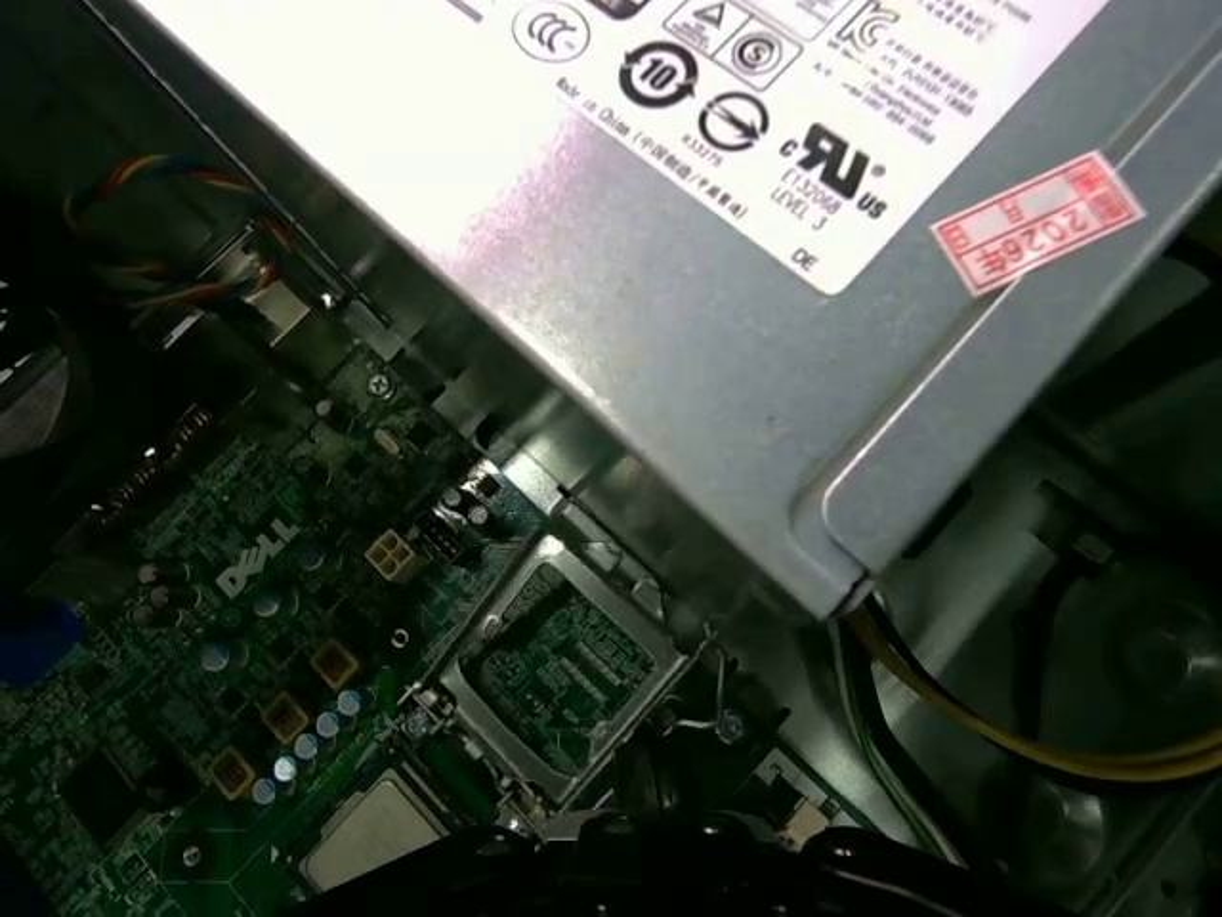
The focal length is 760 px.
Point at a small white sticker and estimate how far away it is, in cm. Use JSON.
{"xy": [812, 119], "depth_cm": 6.3}
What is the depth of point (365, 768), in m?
0.189
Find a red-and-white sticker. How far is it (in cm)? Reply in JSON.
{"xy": [1079, 201], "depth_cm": 5.9}
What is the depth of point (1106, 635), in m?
0.189
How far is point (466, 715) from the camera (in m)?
0.191
